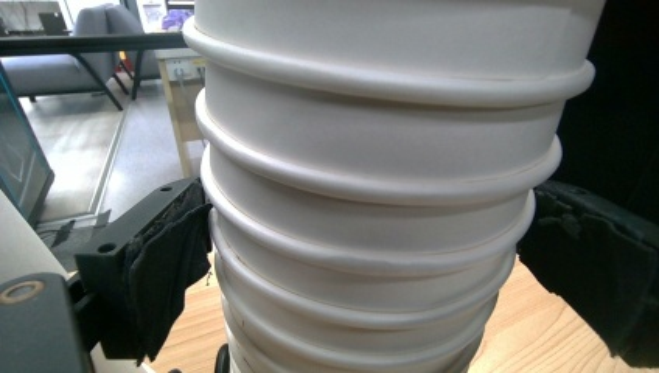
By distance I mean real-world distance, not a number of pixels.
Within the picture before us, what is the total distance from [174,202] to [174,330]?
0.28m

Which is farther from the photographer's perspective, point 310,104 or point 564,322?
point 564,322

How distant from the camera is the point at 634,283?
6.6 centimetres

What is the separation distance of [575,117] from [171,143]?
217.9 centimetres

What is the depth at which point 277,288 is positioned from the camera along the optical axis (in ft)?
0.20

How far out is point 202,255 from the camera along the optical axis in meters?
0.09

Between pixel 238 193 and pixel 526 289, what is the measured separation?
1.245 ft

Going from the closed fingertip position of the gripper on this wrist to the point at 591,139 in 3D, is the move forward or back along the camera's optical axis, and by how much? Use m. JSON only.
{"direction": "forward", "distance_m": 0.816}

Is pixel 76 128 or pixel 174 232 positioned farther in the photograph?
pixel 76 128

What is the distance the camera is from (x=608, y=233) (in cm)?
6.9

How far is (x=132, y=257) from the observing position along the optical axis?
64 millimetres

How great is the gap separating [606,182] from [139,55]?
3406 millimetres

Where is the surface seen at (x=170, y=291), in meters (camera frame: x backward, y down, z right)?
(-0.075, 0.024, -0.036)

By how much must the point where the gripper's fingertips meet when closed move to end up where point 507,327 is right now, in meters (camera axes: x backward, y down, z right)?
(-0.197, 0.128, 0.154)

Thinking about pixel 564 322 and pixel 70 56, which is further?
pixel 70 56

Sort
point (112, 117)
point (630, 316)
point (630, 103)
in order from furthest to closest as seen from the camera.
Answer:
point (112, 117) → point (630, 103) → point (630, 316)

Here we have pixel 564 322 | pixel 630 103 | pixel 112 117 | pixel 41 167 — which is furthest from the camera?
pixel 112 117

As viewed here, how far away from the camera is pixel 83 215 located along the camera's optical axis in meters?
1.54

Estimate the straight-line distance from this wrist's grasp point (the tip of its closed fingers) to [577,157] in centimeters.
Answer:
112.0

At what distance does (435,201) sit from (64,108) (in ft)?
12.01

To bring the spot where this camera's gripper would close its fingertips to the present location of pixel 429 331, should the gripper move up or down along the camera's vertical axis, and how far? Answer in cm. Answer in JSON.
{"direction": "down", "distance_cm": 2.5}

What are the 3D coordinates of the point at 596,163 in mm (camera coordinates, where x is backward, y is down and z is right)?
(-929, -63, 740)

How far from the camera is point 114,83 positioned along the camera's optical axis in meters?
3.15

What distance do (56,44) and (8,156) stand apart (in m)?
0.85

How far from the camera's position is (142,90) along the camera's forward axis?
329.1cm

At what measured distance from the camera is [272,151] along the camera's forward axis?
0.05m

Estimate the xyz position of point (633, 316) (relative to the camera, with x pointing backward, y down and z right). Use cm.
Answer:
(-6.6, 2.5, 6.0)
